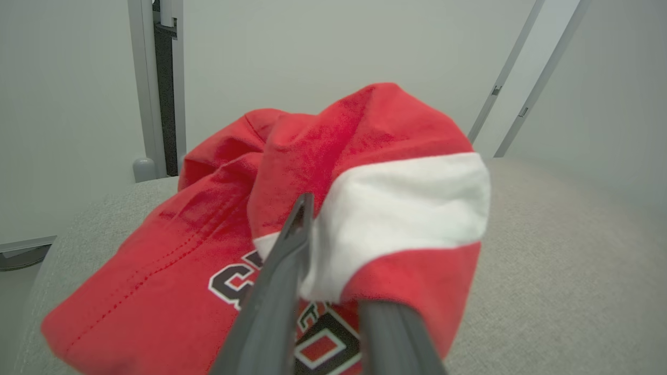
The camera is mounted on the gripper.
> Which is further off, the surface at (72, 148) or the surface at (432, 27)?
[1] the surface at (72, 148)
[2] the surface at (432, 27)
[2] the surface at (432, 27)
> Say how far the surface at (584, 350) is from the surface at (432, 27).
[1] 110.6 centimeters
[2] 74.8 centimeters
[2] 74.8 centimeters
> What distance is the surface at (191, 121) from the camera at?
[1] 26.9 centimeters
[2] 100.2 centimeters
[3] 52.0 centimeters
[3] 52.0 centimeters
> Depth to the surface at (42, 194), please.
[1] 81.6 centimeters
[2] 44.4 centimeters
[2] 44.4 centimeters
